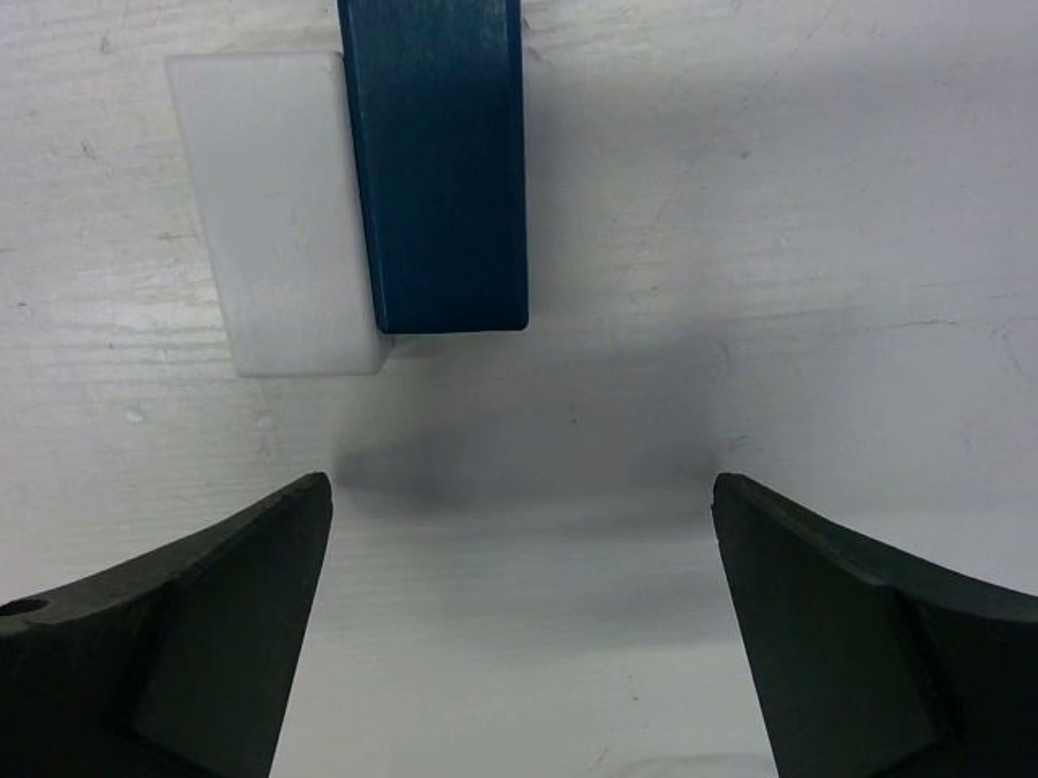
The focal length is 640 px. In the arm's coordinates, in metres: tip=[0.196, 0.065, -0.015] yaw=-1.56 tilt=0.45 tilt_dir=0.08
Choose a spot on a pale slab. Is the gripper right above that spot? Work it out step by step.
Pale slab: at (274, 211)
Going straight down, the gripper lands at: (526, 468)
Error right in the picture ≈ -0.045 m
Error up in the picture ≈ 0.061 m
Picture right, in the arm's axes = (cos(yaw), sin(yaw)) = (cos(-1.56), sin(-1.56)) = (0.011, -1.000)
Picture up, in the arm's axes = (-sin(yaw), cos(yaw)) = (1.000, 0.011)
Move = error right × picture right + error up × picture up = -0.045 × (0.011, -1.000) + 0.061 × (1.000, 0.011) = (0.061, 0.046) m
Target = tip + move = (0.196, 0.065) + (0.061, 0.046) = (0.257, 0.111) m
Length of the move = √(0.061² + 0.046²) = 0.076 m
Lined up (within 0.02 m)? 0.076 ≥ 0.02, so no
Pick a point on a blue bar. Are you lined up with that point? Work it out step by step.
Blue bar: at (441, 162)
Going straight down, the gripper lands at: (526, 468)
Error right in the picture ≈ -0.014 m
Error up in the picture ≈ 0.069 m
Picture right, in the arm's axes = (cos(yaw), sin(yaw)) = (cos(-1.56), sin(-1.56)) = (0.011, -1.000)
Picture up, in the arm's axes = (-sin(yaw), cos(yaw)) = (1.000, 0.011)
Move = error right × picture right + error up × picture up = -0.014 × (0.011, -1.000) + 0.069 × (1.000, 0.011) = (0.069, 0.015) m
Target = tip + move = (0.196, 0.065) + (0.069, 0.015) = (0.265, 0.080) m
Length of the move = √(0.069² + 0.015²) = 0.071 m
Lined up (within 0.02 m)? 0.071 ≥ 0.02, so no
